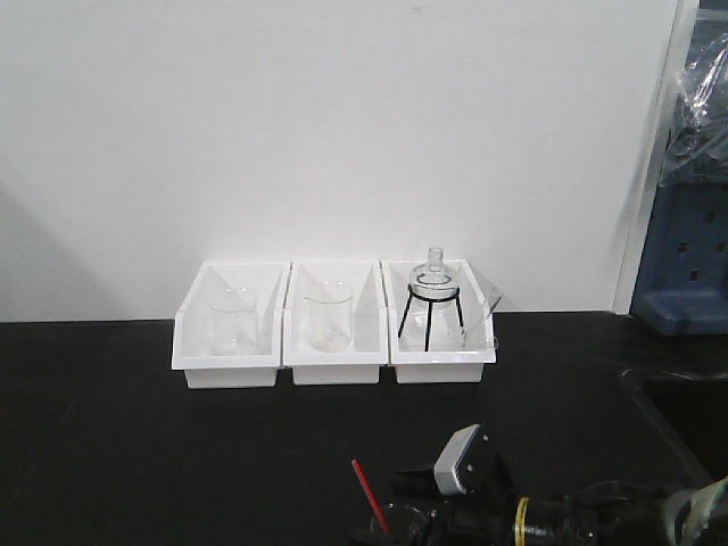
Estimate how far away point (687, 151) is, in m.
0.851
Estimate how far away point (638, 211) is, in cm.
97.2
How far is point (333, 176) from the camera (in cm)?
94.4
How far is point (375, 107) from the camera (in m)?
0.896
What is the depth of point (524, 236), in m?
0.990
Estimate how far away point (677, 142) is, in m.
0.858
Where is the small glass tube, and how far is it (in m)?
(487, 313), 0.837 m
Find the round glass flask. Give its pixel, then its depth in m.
(436, 279), 0.893 m
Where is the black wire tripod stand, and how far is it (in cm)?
(429, 312), 102.0 cm
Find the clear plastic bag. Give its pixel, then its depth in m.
(697, 152), 0.853 m
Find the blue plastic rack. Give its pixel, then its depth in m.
(680, 289), 1.016 m
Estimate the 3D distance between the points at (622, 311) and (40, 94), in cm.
106.0
